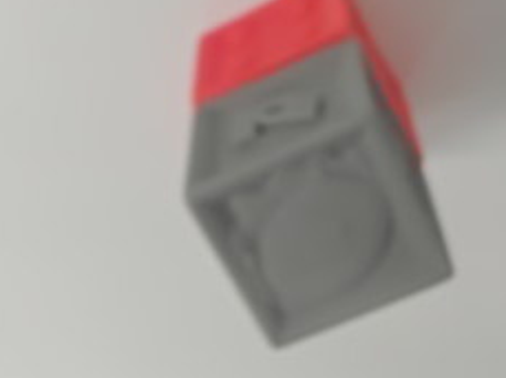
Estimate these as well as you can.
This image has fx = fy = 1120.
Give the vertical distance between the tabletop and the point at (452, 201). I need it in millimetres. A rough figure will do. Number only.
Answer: 0
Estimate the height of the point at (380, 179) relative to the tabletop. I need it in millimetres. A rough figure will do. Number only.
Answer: 102
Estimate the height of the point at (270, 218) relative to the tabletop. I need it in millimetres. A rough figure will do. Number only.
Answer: 102
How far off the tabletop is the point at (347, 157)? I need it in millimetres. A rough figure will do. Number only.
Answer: 101
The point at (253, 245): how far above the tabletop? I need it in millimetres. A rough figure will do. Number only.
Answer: 102
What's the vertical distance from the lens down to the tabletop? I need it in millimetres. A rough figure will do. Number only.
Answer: 356
